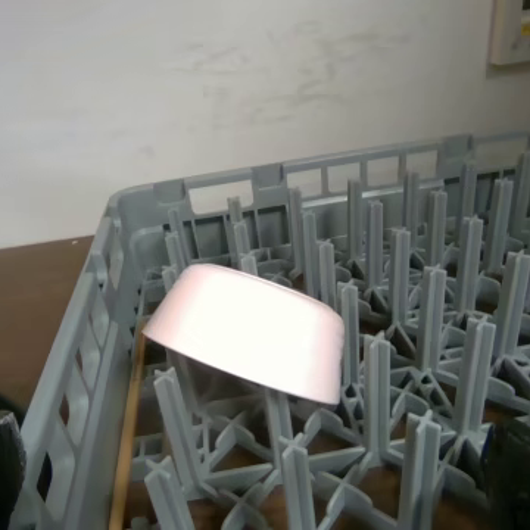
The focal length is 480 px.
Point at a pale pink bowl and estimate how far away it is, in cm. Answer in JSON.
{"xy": [252, 329], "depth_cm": 23.5}
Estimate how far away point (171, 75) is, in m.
0.553
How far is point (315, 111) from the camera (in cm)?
58.2
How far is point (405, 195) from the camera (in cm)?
44.5
